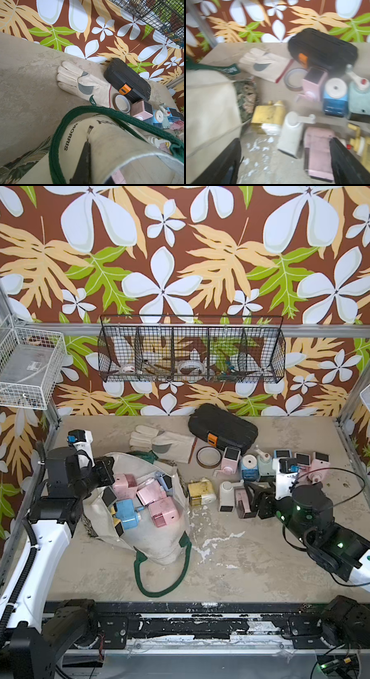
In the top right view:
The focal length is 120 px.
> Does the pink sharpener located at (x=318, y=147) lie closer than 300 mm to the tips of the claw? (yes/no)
yes
